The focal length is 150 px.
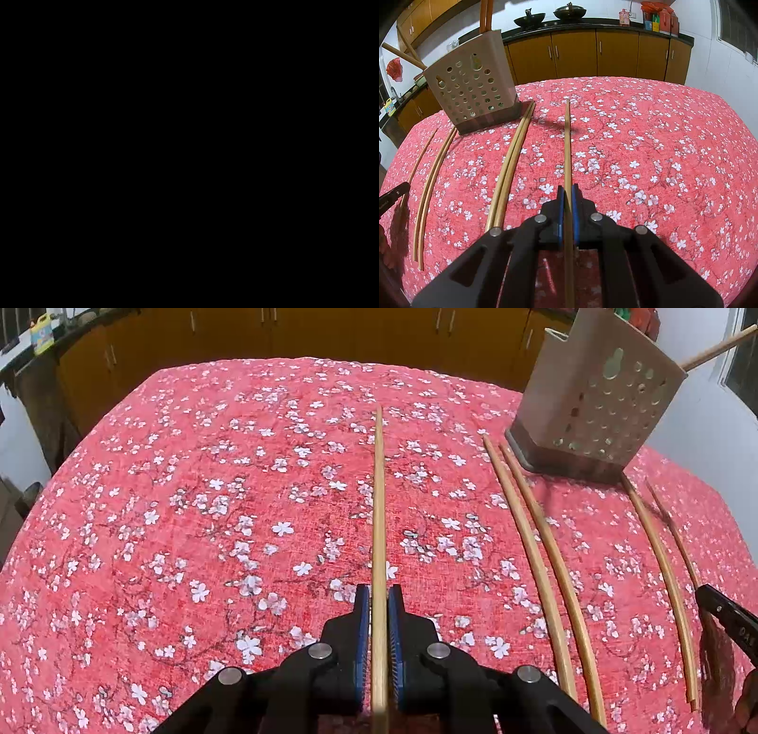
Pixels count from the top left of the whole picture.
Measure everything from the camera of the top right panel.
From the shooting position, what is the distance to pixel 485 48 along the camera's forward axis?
0.397 feet

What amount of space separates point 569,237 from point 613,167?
81 mm

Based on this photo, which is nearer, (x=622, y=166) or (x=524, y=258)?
(x=524, y=258)

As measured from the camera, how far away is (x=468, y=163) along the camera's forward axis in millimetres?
167

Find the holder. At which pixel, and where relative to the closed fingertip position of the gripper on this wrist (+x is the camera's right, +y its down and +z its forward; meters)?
(470,87), offset (-0.140, -0.133, 0.029)

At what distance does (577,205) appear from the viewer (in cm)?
9.2

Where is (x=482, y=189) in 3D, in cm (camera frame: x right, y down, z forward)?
(-9.6, 3.9, 13.9)

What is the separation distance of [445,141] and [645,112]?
1.179ft

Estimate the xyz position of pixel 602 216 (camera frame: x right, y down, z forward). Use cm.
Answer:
(2.0, 3.7, 7.9)

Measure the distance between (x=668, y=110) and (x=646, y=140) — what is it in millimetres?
107

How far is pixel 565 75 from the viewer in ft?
3.960

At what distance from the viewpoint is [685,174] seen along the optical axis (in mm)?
124

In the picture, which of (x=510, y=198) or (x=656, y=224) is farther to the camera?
(x=510, y=198)

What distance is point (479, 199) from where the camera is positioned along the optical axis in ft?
0.432

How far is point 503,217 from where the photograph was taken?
118 mm

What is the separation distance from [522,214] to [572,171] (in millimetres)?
65

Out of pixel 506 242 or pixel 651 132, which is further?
pixel 651 132

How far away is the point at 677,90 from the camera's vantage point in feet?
0.859
